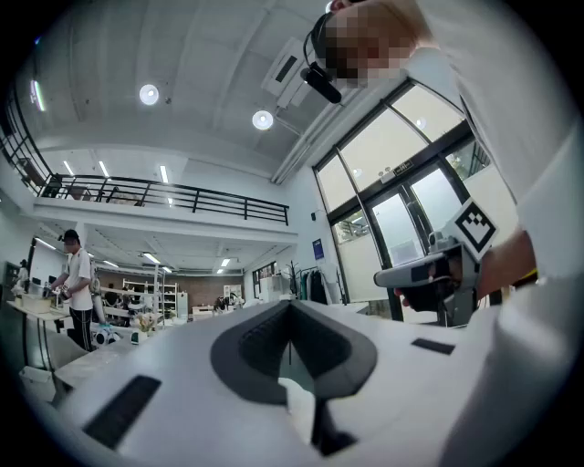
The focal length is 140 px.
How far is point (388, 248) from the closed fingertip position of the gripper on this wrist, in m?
2.694

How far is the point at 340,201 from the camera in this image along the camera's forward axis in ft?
10.474

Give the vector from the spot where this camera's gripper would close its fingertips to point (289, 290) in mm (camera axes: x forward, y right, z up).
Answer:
(3393, -71, -1464)

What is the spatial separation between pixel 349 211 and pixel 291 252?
79.33 inches

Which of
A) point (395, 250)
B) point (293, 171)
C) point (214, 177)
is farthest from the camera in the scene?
point (293, 171)

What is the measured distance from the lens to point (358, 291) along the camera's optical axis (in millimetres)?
2589

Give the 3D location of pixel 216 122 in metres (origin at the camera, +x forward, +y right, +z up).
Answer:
(3.212, -2.296, 3.392)

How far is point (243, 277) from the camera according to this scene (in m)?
7.527

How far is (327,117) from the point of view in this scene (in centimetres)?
289.5

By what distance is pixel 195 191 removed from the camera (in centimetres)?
297.9

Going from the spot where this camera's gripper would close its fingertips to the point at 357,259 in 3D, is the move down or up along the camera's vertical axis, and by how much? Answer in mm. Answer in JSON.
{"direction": "down", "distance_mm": 494}

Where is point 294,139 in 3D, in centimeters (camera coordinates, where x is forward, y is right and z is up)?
(406.0, 7.3, 315.5)

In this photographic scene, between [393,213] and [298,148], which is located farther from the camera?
[298,148]

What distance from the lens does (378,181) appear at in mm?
2318

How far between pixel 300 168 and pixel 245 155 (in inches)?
75.86

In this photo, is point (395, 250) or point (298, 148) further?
point (298, 148)

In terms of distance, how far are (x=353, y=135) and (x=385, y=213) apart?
224.9cm

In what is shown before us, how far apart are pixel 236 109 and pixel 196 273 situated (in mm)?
7310

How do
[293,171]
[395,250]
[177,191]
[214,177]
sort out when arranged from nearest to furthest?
[395,250] → [177,191] → [214,177] → [293,171]

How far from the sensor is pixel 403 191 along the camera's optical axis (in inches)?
77.63

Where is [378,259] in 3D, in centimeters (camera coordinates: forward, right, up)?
(234.5, 163.3, -49.3)

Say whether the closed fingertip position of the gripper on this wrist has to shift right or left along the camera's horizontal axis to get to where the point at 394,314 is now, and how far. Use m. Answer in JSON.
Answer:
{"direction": "right", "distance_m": 1.721}

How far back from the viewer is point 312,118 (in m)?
3.297

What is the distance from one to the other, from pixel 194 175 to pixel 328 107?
396.8 cm

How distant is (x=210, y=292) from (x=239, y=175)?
19.786ft

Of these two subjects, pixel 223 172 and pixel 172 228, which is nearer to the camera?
pixel 172 228

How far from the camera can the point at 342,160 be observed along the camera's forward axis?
121.82 inches
